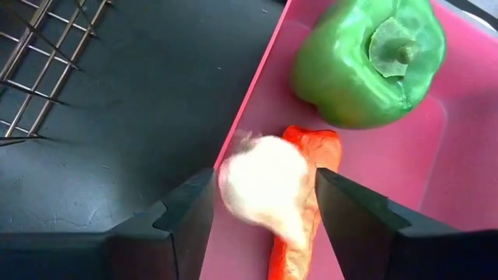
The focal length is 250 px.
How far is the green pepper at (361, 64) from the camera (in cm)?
13.4
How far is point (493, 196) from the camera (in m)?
0.17
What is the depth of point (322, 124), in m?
0.20
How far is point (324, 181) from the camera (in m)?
0.10
